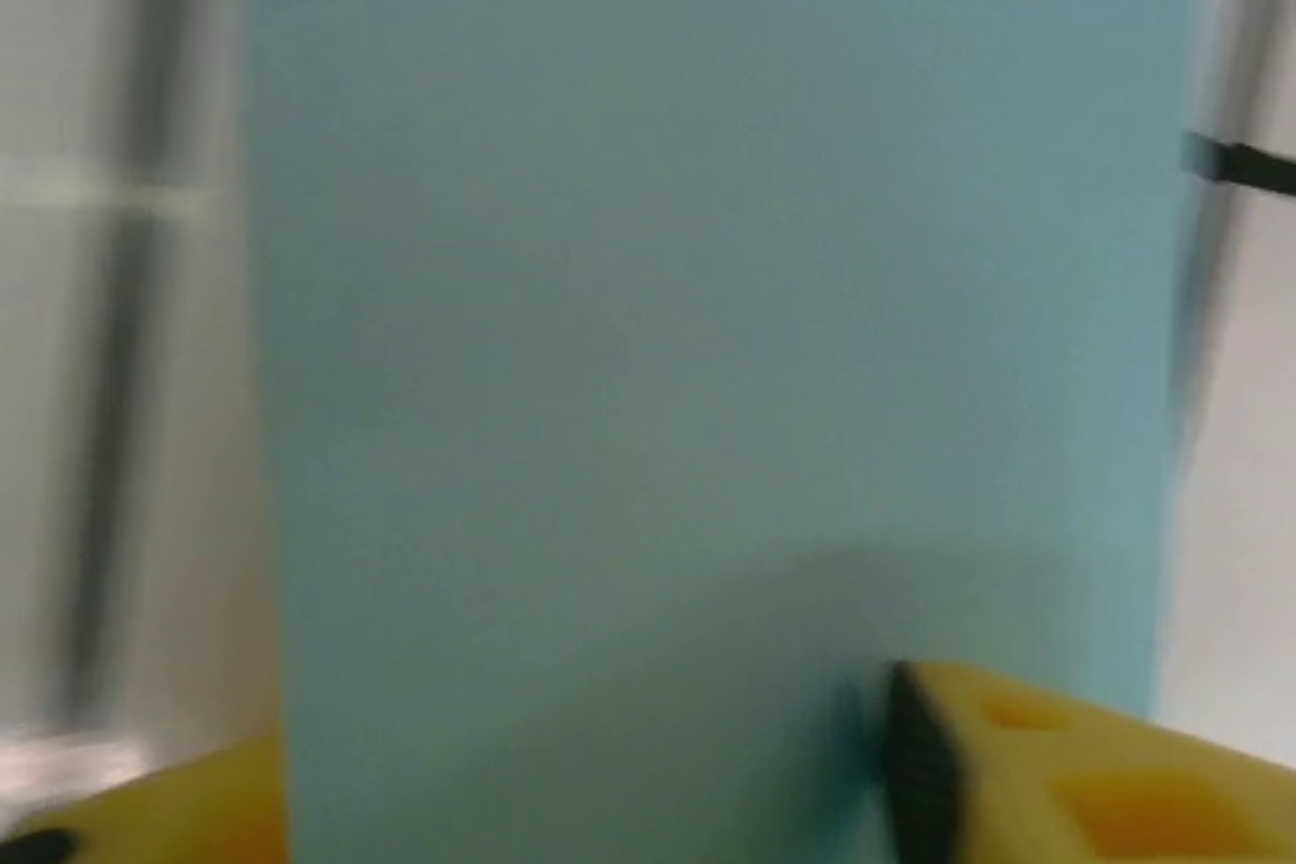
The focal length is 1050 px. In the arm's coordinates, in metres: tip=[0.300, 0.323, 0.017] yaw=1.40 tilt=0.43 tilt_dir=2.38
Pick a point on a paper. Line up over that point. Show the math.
Paper: at (706, 298)
Spot straight below the gripper: (686, 696)
Error right in the image ≈ 0.003 m
Error up in the image ≈ 0.037 m
Image right, in the arm's axes = (cos(yaw), sin(yaw)) = (cos(1.40), sin(1.40)) = (0.170, 0.985)
Image up, in the arm's axes = (-sin(yaw), cos(yaw)) = (-0.985, 0.170)
Move = error right × image right + error up × image up = 0.003 × (0.170, 0.985) + 0.037 × (-0.985, 0.170) = (-0.036, 0.009) m
New position = tip + move = (0.300, 0.323) + (-0.036, 0.009) = (0.264, 0.332) m
Distance to move = √((-0.036)² + 0.009²) = 0.037 m
Lined up to begin with (within 0.02 m)? 0.037 ≥ 0.02, so no
